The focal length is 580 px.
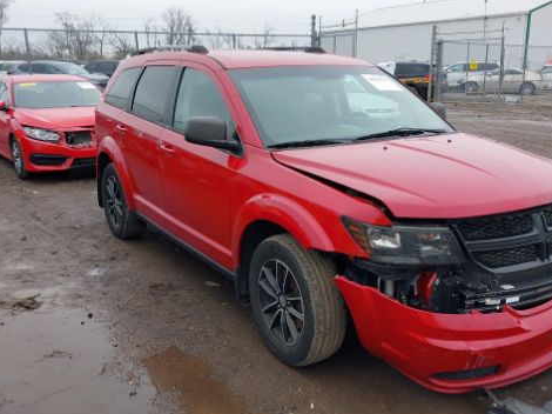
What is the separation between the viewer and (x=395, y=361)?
2.93 m

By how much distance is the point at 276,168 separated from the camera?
137 inches

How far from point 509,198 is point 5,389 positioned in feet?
9.95

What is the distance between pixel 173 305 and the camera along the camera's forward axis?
457cm

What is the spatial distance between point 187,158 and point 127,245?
201 centimetres

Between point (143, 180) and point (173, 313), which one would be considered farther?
point (143, 180)

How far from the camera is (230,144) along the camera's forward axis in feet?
12.5

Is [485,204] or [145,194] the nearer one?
[485,204]

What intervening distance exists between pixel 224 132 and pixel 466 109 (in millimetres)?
19142

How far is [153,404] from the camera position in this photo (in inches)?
130

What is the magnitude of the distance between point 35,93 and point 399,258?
338 inches

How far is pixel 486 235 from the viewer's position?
2.88 metres

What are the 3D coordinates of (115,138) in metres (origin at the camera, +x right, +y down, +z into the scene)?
(-1.56, -0.67, 5.74)

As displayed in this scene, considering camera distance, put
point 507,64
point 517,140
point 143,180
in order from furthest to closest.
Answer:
point 507,64 > point 517,140 > point 143,180

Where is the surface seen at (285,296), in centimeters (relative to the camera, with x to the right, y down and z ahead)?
(6, 54, 349)

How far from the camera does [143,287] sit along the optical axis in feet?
16.2

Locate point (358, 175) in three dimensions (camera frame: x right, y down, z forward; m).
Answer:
(0.45, -0.17, 3.15)

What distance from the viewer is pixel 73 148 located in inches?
351

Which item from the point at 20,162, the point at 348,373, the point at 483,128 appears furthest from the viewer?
the point at 483,128

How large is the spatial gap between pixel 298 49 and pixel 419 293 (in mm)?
3140

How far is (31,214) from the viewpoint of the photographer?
7.30 m

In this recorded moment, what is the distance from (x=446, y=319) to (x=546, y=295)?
65cm

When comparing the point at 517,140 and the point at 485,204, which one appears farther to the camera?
the point at 517,140
